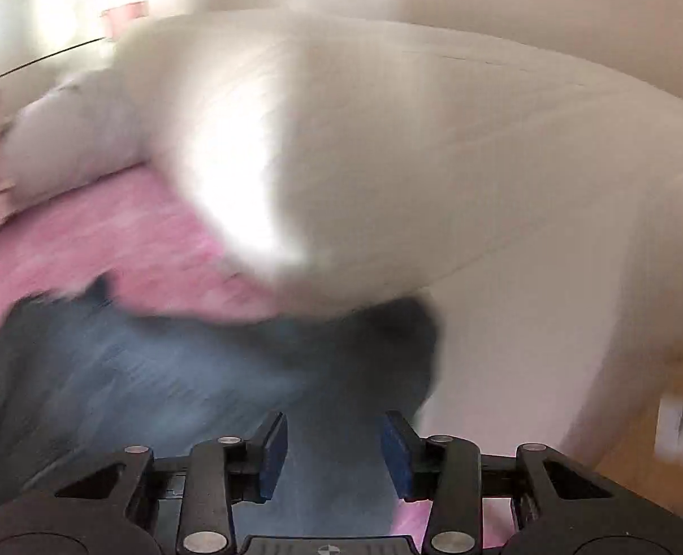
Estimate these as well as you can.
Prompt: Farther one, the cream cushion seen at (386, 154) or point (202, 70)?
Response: Point (202, 70)

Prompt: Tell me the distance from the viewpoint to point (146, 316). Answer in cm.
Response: About 25.6 centimeters

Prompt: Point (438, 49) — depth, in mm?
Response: About 270 millimeters

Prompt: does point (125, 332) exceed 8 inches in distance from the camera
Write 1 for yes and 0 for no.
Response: 1

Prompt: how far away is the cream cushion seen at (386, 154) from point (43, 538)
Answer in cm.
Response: About 28.9 centimeters

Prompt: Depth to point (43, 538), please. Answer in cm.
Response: About 4.3 centimeters

